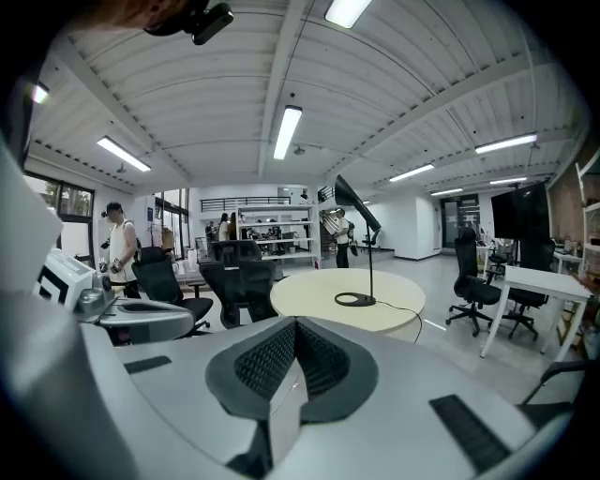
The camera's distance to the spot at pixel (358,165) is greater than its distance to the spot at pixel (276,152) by 121 cm.
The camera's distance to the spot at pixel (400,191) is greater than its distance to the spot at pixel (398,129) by 300 cm.
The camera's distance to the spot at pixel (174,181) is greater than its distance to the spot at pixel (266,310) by 188 cm.
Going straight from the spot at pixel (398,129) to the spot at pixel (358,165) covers 179 cm.
